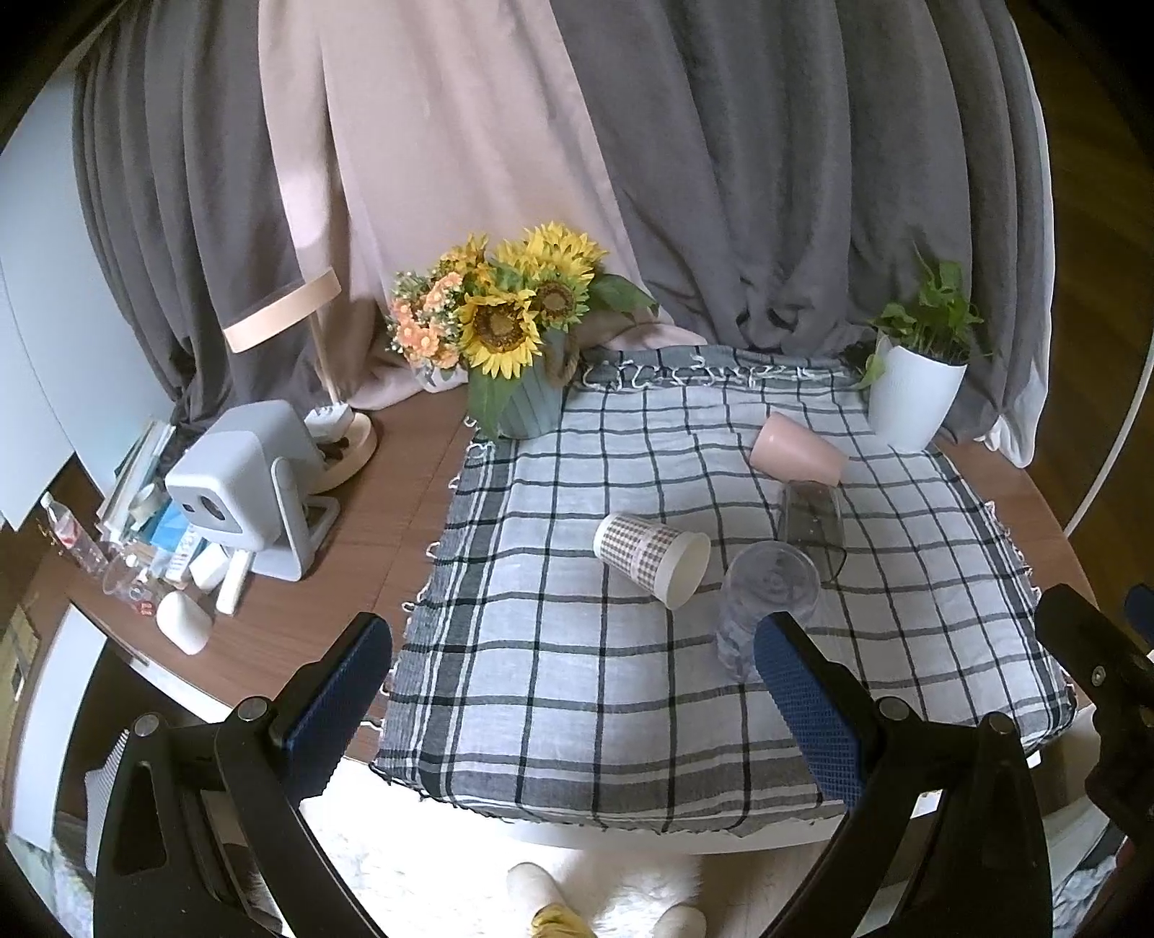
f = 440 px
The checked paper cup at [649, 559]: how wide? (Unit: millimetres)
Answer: 60 mm
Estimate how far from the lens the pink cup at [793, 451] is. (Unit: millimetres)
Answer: 452 mm
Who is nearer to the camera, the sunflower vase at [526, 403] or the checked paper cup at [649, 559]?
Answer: the checked paper cup
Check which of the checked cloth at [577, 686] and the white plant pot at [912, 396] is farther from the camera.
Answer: the white plant pot
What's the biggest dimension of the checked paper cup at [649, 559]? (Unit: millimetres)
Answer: 108 mm
